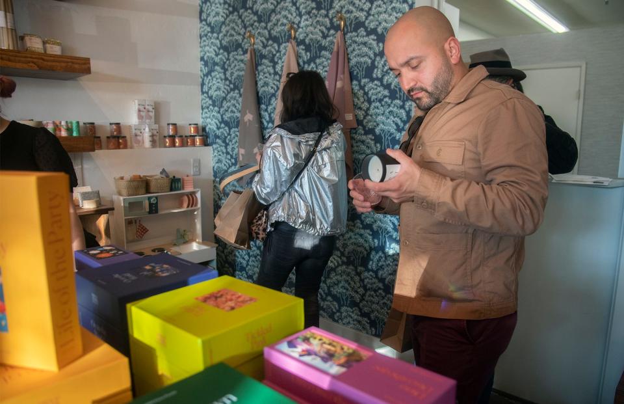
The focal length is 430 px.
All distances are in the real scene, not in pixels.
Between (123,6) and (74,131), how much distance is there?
1.04 metres

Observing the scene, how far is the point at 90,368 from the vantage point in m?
0.62

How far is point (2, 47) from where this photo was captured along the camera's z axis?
238cm

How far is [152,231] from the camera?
341cm

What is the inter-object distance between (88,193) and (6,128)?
1.31m

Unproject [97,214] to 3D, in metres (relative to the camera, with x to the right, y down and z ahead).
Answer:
(-1.44, 0.08, 2.89)

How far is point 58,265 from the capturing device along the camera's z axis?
610 millimetres

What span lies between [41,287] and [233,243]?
165 centimetres

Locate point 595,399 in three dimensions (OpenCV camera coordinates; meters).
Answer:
(1.34, 0.93, 2.03)

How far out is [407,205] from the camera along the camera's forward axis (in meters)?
1.27

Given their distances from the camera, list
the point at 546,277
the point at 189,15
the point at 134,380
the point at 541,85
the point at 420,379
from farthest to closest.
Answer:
1. the point at 189,15
2. the point at 541,85
3. the point at 546,277
4. the point at 134,380
5. the point at 420,379

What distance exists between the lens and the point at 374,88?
262 centimetres

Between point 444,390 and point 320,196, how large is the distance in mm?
1637

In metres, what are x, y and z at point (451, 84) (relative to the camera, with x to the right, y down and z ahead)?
(0.40, -0.33, 1.23)

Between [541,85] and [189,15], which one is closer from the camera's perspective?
[541,85]

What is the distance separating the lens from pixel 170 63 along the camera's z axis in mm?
3492

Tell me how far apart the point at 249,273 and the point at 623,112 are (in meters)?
2.81

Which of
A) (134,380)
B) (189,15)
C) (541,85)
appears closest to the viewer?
(134,380)

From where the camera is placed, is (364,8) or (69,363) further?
(364,8)

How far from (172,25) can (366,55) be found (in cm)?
178

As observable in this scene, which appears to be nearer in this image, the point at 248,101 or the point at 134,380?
the point at 134,380

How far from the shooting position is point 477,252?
1.17m

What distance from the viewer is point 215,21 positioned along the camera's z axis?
11.5 ft
